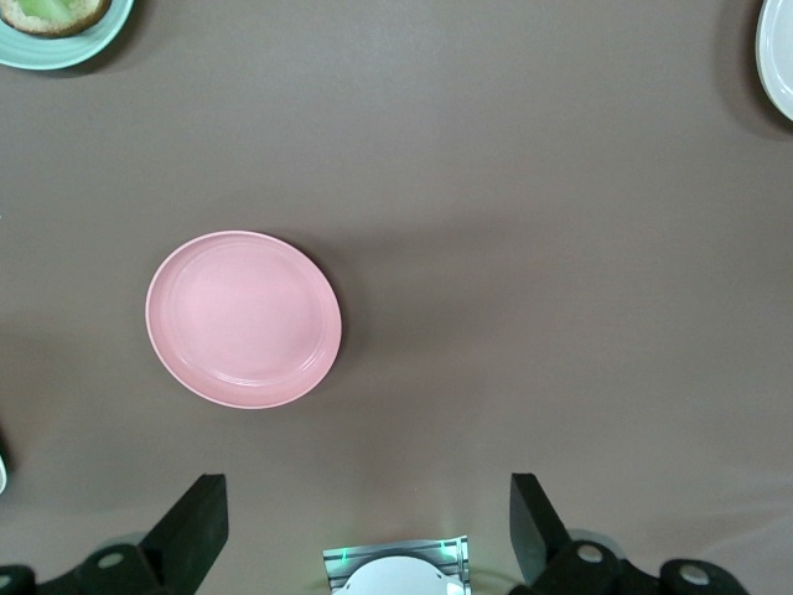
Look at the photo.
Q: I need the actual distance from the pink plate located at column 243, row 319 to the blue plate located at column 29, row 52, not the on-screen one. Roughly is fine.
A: Approx. 296 mm.
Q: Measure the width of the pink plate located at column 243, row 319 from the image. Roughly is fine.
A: Approx. 197 mm.
